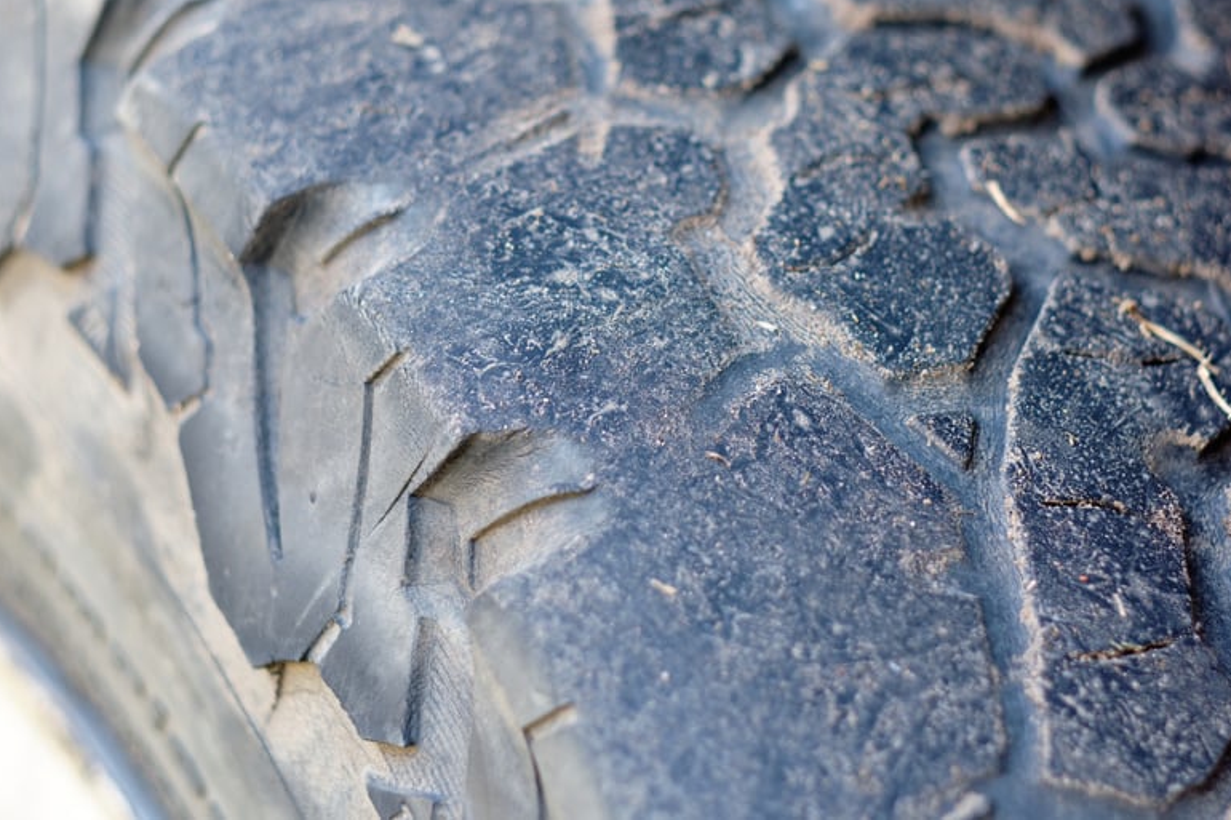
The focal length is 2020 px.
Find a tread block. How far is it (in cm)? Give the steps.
Position in the image: (1119, 537)
Edges: (1110, 288), (1124, 796)
Apparent span = √((1124 - 1110)² + (796 - 288)²) = 508 px
Real span ≈ 5.8 cm
Distance from the camera = focal length × real span / apparent span = 2020 × 5.8 / 508 = 23.1 cm
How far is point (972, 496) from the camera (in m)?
0.23
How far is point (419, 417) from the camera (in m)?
0.23
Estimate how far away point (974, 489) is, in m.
0.23
